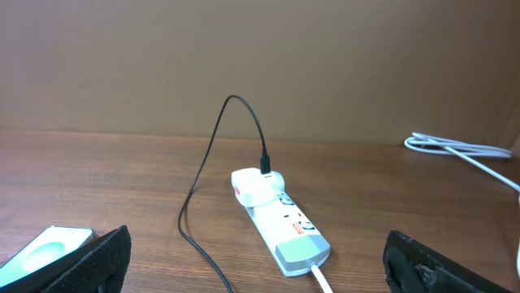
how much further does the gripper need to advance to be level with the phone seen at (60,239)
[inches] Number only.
6.8
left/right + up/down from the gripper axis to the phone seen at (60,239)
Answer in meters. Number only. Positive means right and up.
-0.247, -0.170
